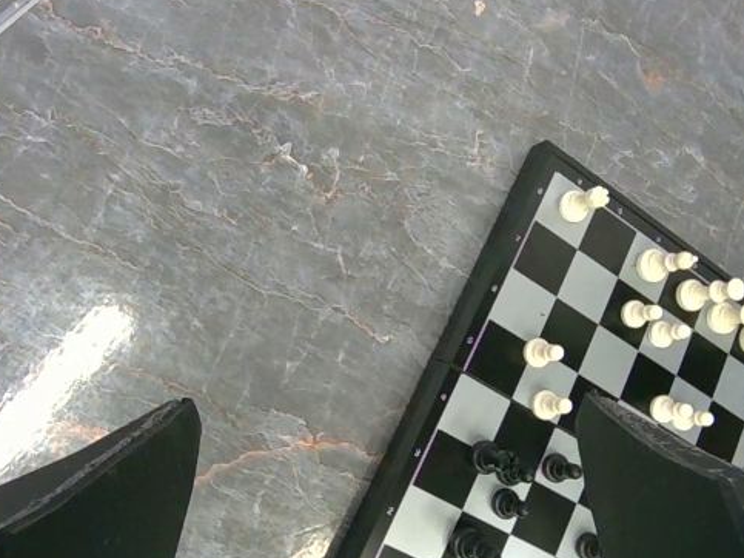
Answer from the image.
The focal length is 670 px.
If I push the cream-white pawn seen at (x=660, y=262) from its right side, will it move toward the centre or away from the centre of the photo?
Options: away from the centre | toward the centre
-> toward the centre
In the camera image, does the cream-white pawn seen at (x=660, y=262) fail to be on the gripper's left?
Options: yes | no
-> yes
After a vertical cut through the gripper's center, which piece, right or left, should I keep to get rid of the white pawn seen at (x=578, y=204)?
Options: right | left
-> left
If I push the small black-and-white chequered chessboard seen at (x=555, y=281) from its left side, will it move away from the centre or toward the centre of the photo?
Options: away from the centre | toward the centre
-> away from the centre
